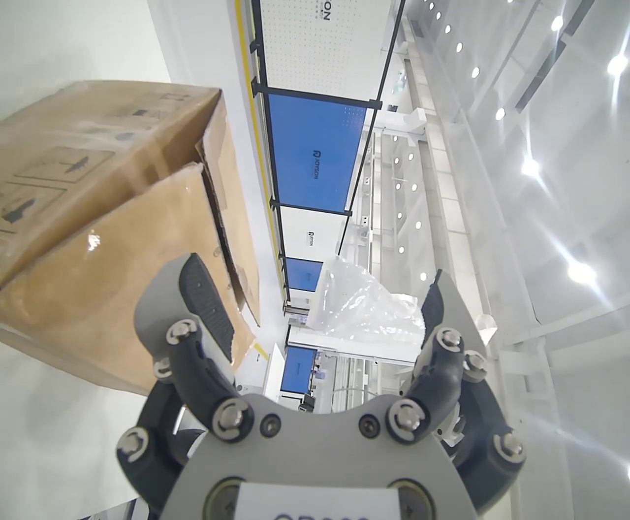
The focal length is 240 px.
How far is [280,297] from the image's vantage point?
18.178ft

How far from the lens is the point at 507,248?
7.493 m

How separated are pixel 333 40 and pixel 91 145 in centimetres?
228.1

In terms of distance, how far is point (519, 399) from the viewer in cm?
639.0

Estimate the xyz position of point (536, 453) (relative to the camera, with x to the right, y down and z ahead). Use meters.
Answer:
(5.648, 5.101, 5.485)

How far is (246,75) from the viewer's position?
189.0cm

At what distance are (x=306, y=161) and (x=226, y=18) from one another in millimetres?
1408

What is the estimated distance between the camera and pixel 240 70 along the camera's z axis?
5.798 ft

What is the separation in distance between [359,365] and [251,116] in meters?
8.711

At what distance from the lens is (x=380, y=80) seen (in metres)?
1.932

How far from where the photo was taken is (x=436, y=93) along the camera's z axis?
9544mm

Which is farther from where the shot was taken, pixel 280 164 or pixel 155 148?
pixel 280 164

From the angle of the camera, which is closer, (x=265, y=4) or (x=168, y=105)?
(x=168, y=105)

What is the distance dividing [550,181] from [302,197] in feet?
24.884

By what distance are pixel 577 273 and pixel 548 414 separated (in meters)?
3.746

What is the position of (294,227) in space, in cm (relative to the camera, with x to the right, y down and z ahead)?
(-42.1, -52.3, 373.2)

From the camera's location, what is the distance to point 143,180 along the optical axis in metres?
0.150

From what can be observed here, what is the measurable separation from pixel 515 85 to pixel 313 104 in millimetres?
8655

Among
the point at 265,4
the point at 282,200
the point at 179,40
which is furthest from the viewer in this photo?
the point at 282,200

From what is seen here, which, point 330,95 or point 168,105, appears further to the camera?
point 330,95

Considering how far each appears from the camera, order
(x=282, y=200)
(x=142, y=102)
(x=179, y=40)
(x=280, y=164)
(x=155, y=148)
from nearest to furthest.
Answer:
(x=155, y=148) → (x=142, y=102) → (x=179, y=40) → (x=280, y=164) → (x=282, y=200)

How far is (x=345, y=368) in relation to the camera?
28.644ft

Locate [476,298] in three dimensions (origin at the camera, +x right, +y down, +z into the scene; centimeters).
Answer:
(527.5, 130.2, 791.4)
